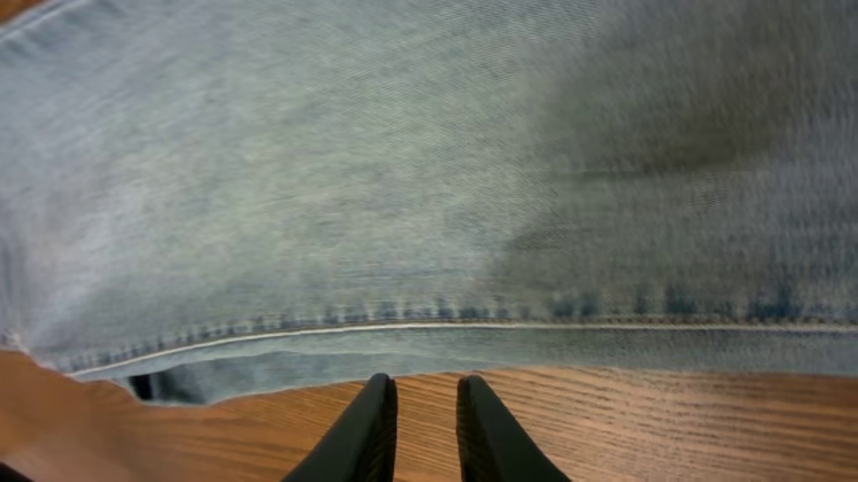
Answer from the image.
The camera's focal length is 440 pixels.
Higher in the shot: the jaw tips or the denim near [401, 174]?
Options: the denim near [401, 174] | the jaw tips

the denim near [401, 174]

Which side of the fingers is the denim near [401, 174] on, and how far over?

Left by 0.9 cm.

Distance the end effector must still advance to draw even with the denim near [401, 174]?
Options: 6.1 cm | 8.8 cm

8.8 cm

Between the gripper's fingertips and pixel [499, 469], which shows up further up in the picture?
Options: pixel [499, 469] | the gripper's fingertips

the gripper's fingertips

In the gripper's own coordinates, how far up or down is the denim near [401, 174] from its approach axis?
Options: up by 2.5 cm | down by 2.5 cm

up by 2.5 cm

